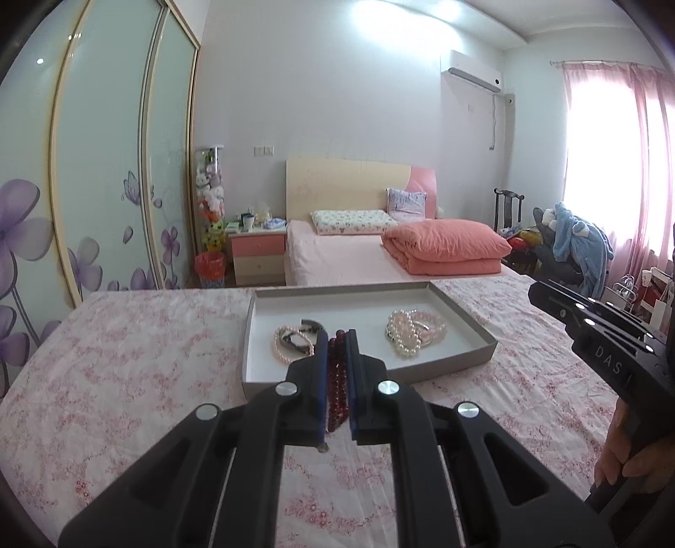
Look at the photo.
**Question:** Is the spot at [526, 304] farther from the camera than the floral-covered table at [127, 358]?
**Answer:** yes

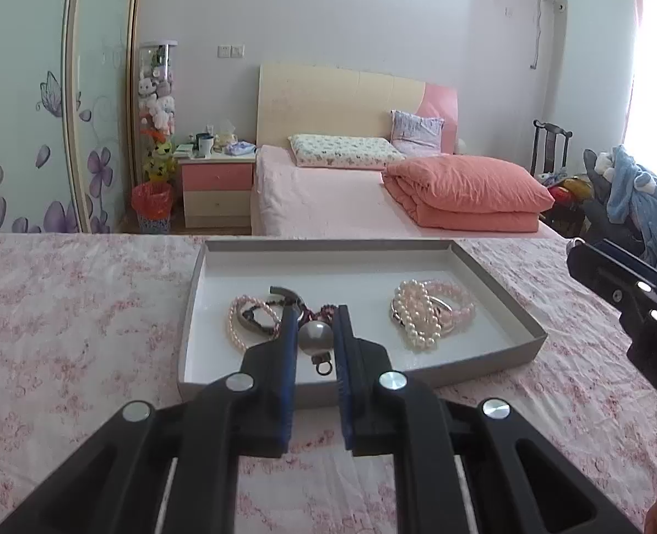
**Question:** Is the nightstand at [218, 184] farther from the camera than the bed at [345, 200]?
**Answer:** yes

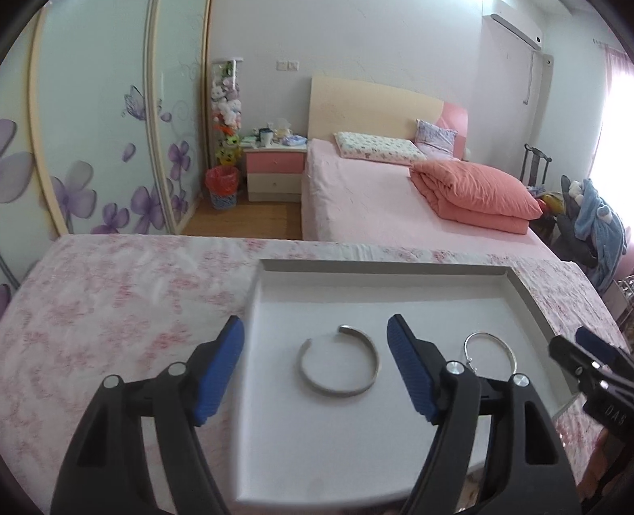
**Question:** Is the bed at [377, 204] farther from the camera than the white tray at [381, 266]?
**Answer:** yes

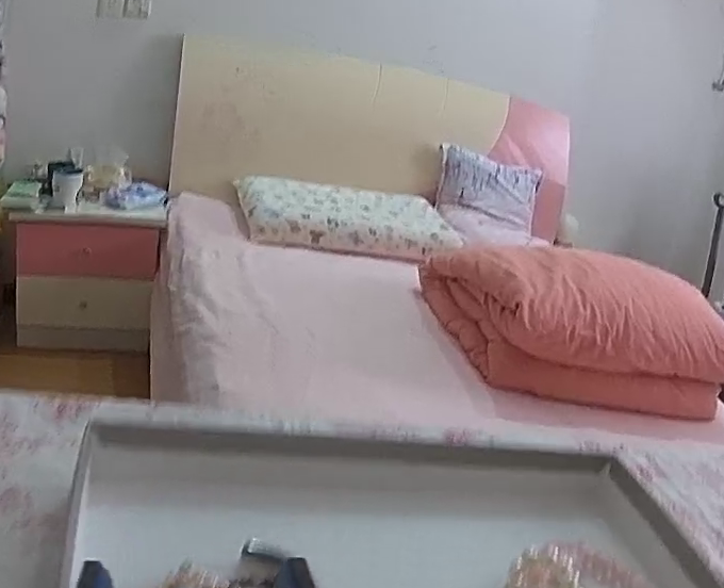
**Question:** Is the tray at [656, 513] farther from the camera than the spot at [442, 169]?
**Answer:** no

